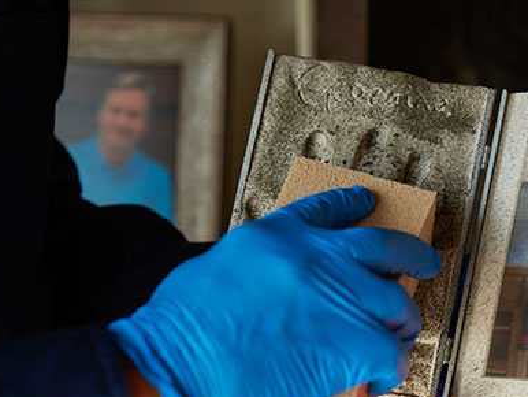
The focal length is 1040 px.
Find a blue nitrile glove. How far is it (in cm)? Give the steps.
Position in the image: (278, 318)
Edge pixels: (149, 381), (426, 244)
Span in pixels = √((426 − 149)² + (381 − 244)²) = 309 px
Physical span ≈ 15.4 cm
Distance = focal length × physical span ÷ span in pixels = 1040 × 15.4 ÷ 309 = 51.8 cm
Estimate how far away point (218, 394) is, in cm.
50.5
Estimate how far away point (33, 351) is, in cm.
48.3
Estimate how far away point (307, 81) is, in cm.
62.1
